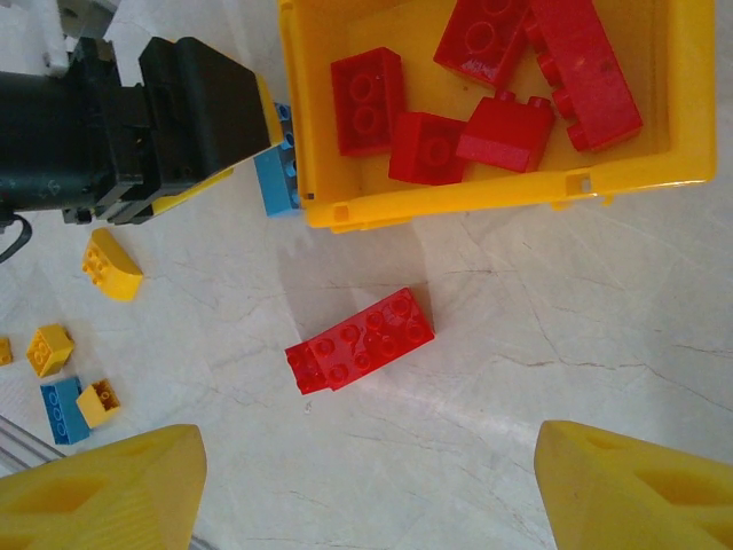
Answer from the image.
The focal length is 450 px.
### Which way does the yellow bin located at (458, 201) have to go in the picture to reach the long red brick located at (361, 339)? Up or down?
down

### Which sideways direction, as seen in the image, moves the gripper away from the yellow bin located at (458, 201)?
left

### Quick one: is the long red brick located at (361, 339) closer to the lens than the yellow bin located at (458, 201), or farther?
farther

